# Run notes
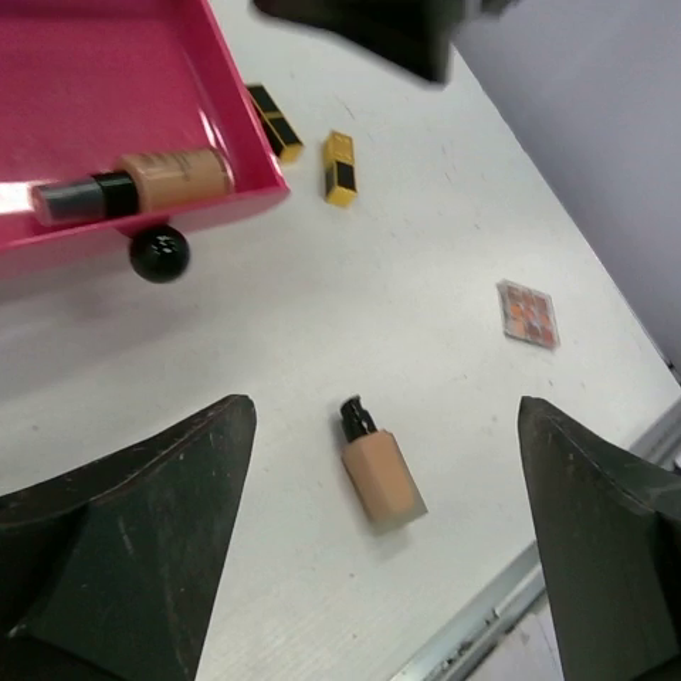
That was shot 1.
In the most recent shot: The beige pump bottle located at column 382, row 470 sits 16 inches from the camera.
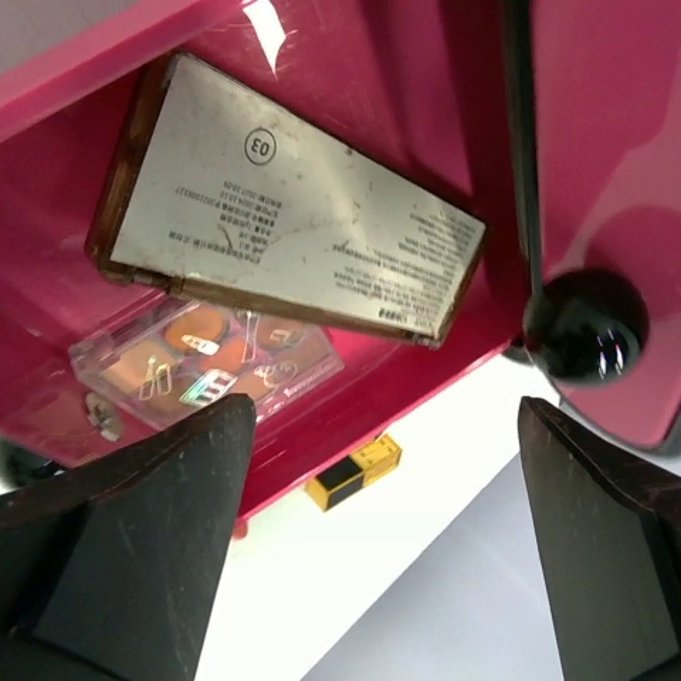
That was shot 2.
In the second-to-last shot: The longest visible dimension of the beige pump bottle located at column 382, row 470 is 4 inches.
